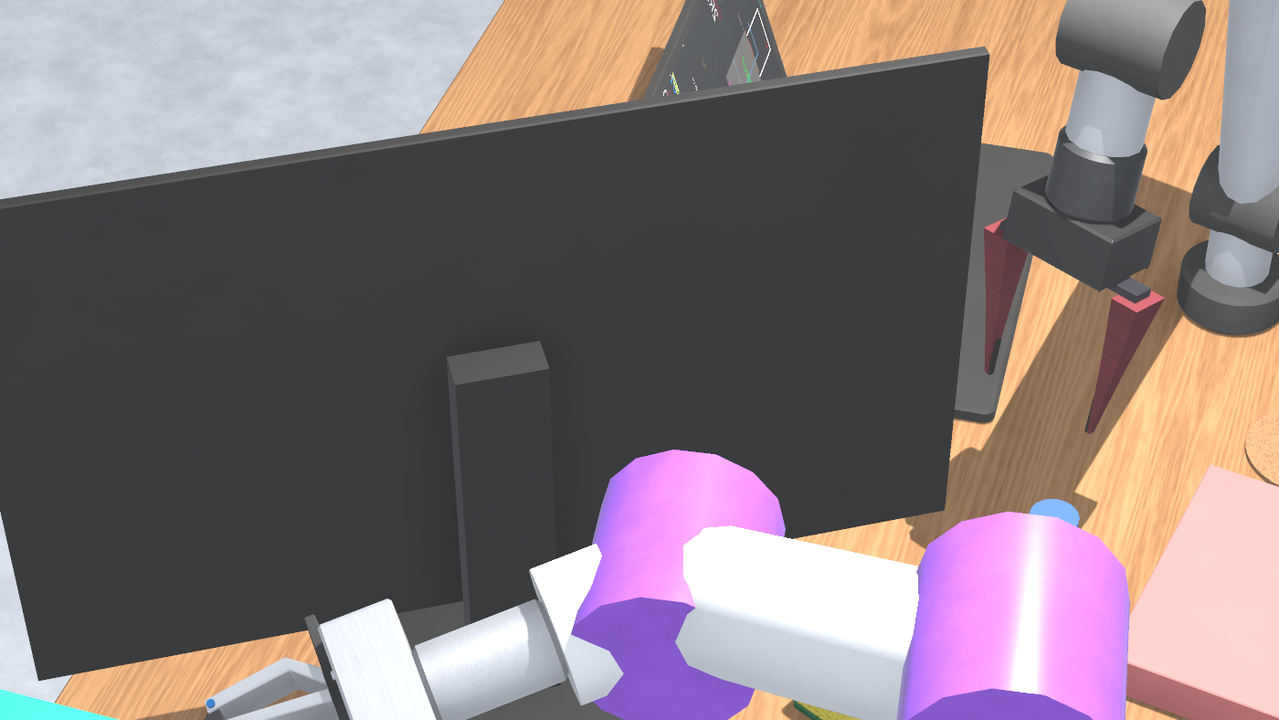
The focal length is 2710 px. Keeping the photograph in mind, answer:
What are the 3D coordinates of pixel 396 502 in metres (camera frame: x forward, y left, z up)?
(1.625, 0.146, -0.085)

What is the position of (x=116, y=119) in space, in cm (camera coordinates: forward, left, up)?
(338.9, 65.3, 30.1)

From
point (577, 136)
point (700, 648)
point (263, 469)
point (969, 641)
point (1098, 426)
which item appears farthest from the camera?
point (1098, 426)

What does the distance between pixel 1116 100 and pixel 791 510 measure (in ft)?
1.105

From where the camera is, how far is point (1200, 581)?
1.766 m

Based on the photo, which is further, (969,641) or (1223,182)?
(1223,182)

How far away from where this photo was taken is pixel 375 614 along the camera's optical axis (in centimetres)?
142.8

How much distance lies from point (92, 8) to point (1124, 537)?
6.914 ft

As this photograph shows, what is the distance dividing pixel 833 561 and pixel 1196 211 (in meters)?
0.725

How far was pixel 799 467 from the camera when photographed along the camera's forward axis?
1.693 m

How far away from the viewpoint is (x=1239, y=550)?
70.35 inches

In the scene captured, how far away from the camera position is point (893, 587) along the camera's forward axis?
1.283m

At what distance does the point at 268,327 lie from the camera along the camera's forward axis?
1512 mm

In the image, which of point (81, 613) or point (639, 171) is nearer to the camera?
point (639, 171)

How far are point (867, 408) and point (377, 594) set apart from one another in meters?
0.323

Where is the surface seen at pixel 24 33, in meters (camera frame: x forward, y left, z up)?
(3.530, 0.800, 0.425)

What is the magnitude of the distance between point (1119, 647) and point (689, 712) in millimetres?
280

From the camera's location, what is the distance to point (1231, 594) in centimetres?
175.7

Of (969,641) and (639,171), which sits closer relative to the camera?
(969,641)

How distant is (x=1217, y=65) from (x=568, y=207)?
3.009 feet

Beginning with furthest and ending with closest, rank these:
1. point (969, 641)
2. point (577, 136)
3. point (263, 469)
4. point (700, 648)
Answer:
point (263, 469), point (577, 136), point (700, 648), point (969, 641)

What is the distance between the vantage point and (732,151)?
4.969ft

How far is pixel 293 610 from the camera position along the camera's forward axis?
1662 mm
